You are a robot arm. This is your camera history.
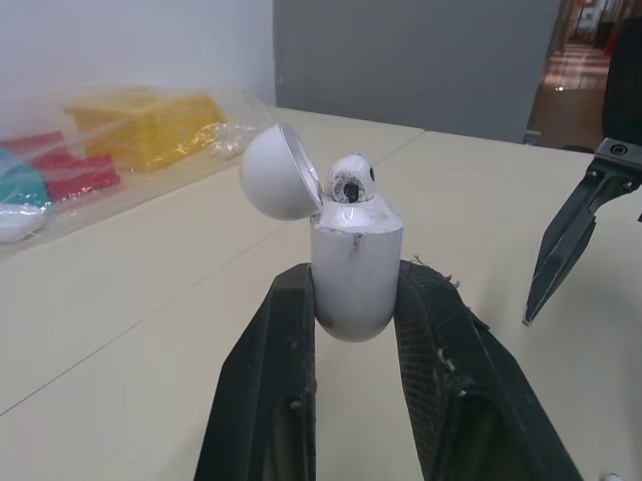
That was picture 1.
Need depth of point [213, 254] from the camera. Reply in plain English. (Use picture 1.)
Approximately 315 mm.
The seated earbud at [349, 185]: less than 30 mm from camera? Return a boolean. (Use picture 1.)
False
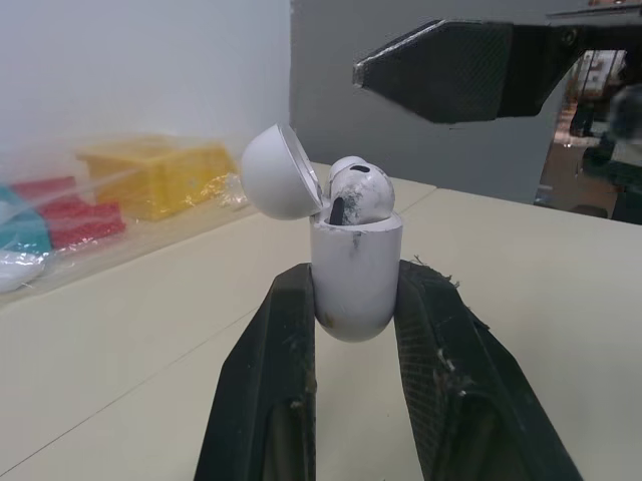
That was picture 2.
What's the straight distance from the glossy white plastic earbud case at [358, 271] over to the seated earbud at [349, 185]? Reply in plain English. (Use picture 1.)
Straight line: 17 mm.
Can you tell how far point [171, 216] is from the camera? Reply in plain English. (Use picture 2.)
Approximately 465 mm.
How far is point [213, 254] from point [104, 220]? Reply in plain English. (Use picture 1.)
Close to 132 mm.
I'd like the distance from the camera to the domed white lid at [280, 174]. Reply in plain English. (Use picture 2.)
The camera is 79 mm from the domed white lid at [280, 174].
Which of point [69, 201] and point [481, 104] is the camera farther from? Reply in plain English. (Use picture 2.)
Point [69, 201].
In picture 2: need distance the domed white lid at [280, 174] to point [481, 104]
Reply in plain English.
Estimated: 66 mm.
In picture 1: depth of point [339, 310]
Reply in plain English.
I'd estimate 83 mm.
